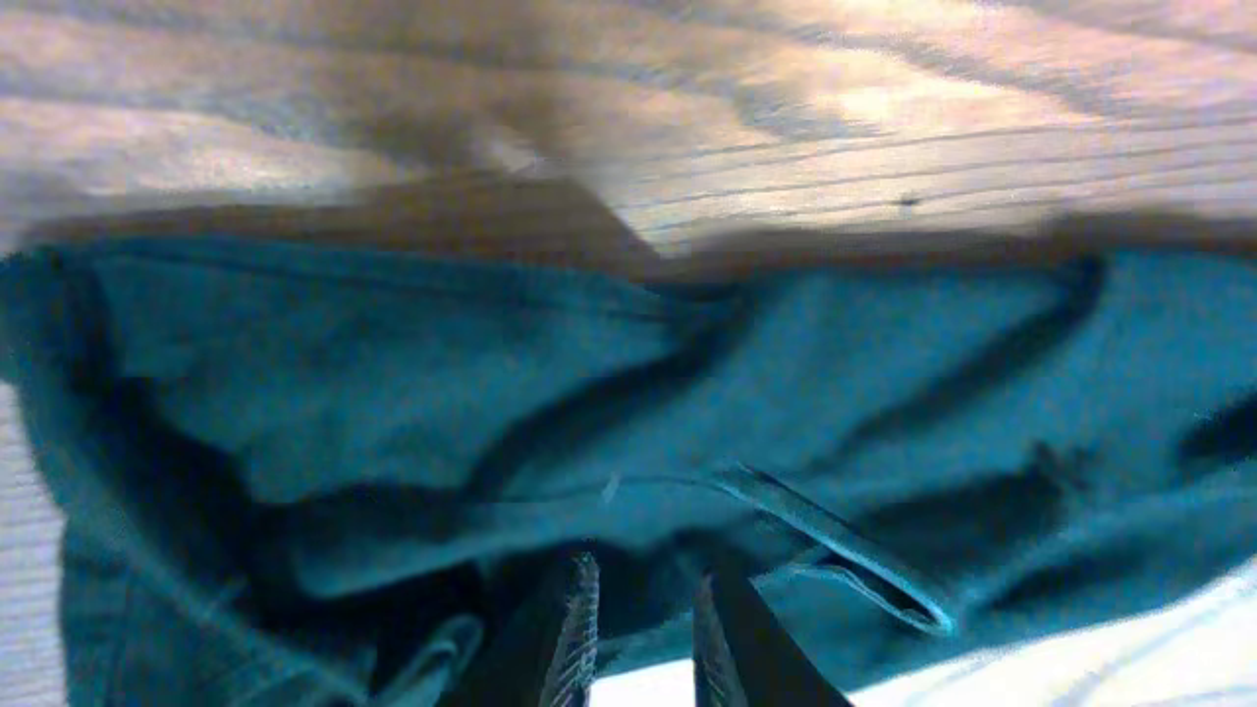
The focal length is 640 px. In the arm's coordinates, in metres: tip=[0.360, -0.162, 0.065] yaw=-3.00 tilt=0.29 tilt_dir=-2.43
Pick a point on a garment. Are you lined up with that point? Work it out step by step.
Garment: pixel (346, 429)
Where the gripper would land: (562, 412)
Error right in the picture ~ -0.050 m
Error up in the picture ~ 0.000 m
Picture right, in the arm's axes = (cos(yaw), sin(yaw)) = (cos(-3.00), sin(-3.00)) = (-0.990, -0.141)
Picture up, in the arm's axes = (-sin(yaw), cos(yaw)) = (0.141, -0.990)
Move = error right * picture right + error up * picture up = -0.050 * (-0.990, -0.141) + 0.000 * (0.141, -0.990) = (0.050, 0.007) m
Goal = tip + move = (0.360, -0.162) + (0.050, 0.007) = (0.410, -0.155) m
Length of the move = sqrt(0.050**2 + 0.007**2) = 0.050 m
Lined up (within 0.02 m)? 0.050 >= 0.02, so no
